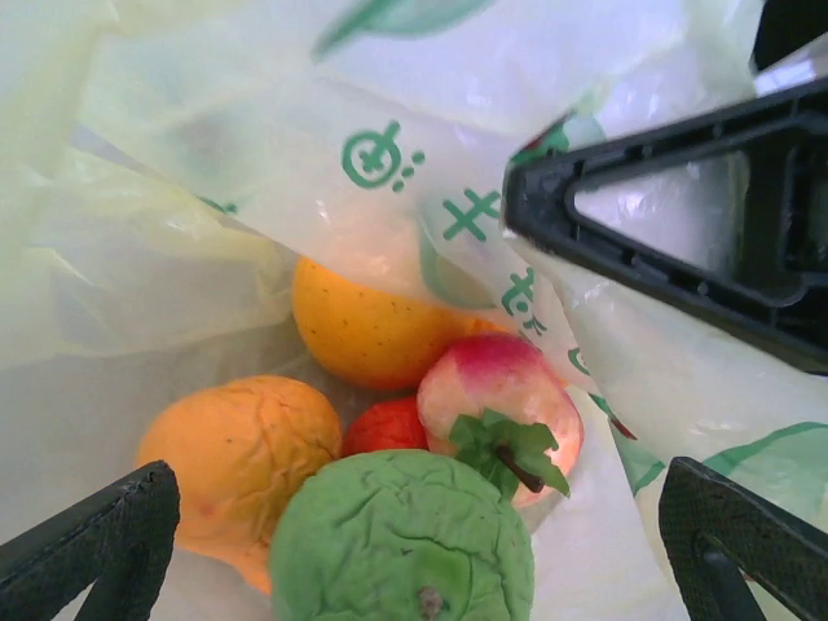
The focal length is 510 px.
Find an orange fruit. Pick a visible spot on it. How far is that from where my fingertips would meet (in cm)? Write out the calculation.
Where the fingertips would meet: pixel (419, 487), depth ≈ 9.6 cm
Orange fruit: pixel (242, 443), depth ≈ 15.3 cm
Ahead = object depth - fingertip depth = 15.3 - 9.6 = 5.7 cm
Right of the fingertips ≈ -5.3 cm
Down from the fingertips ≈ 0.6 cm
Distance = sqrt(ahead^2 + right^2 + down^2) = sqrt(5.7^2 + (-5.3)^2 + 0.6^2) = 7.8 cm
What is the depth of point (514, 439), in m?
0.156
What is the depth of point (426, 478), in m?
0.130
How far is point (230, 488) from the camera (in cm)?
14.9
